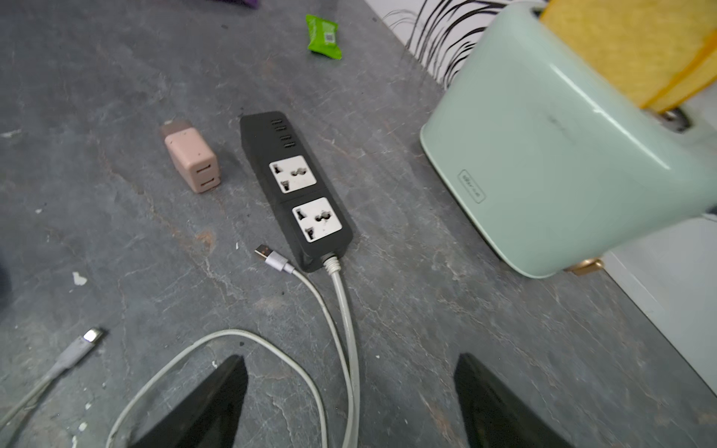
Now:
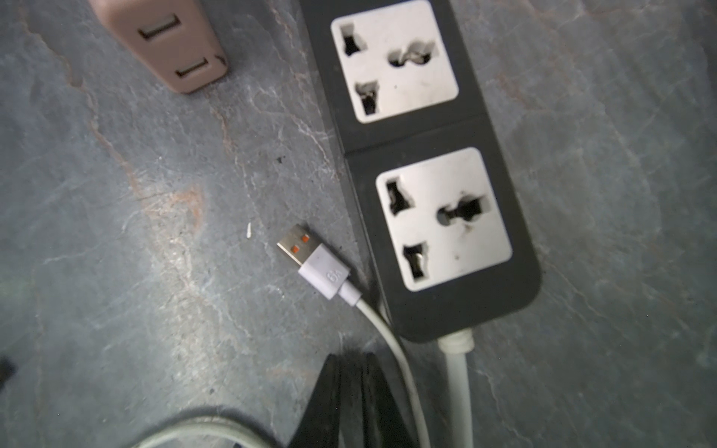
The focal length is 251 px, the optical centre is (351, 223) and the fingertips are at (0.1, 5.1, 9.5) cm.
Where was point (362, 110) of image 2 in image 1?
[284, 189]
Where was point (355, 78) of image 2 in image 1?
[280, 180]
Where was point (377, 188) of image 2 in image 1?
[293, 212]
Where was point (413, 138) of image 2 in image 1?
[303, 196]
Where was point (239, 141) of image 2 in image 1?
[228, 210]
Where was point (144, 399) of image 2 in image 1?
[188, 330]
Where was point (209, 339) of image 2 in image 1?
[222, 296]
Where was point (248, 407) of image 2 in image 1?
[245, 323]
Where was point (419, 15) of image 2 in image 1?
[299, 160]
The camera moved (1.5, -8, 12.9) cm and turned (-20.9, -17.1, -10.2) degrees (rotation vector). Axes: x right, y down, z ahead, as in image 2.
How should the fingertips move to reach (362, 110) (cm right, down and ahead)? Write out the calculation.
Same point in image 1: (284, 189)
Lens distortion: small
With the camera's turn undone = (284, 189) rotated by (20.9, 17.1, 10.2) degrees = (374, 83)
Disparity in y = 83 - 110 = -27 px
Pixels from centre = 83 - 223 = -140 px
Depth = (focal length × move down - pixels from centre × move ahead) / disparity = (251 × (-8) - (-140) × 12.9) / (-27) = (-2008 - (-1806)) / (-27) = -202 / (-27) = 7.5 cm
Right of the camera ≈ 0.3 cm
Down from the camera ≈ -3.1 cm
From the fingertips = (right, down, depth) - fingertips = (0.3, -3.1, 7.5) - (0.1, 5.1, 9.5) = (0.2, -8.2, -2.0) cm
Between the fingers? no
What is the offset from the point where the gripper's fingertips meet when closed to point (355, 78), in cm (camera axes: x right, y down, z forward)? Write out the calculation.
Same point in image 1: (280, 180)
Lens distortion: small
With the camera's turn undone = (280, 180) rotated by (20.9, 17.1, 10.2) degrees = (371, 71)
Disparity in x = 371 - 355 = 16 px
Pixels from centre = 371 - 351 = 20 px
Depth = (focal length × move right - pixels from centre × move ahead) / disparity = (251 × 1.5 - 20 × 12.9) / 16 = (376.5 - 258) / 16 = 118.5 / 16 = 7.4 cm
Right of the camera ≈ 0.1 cm
Down from the camera ≈ -4.0 cm
From the fingertips = (right, down, depth) - fingertips = (0.1, -4.0, 7.4) - (0.1, 5.1, 9.5) = (0.0, -9.1, -2.1) cm
Between the fingers? no
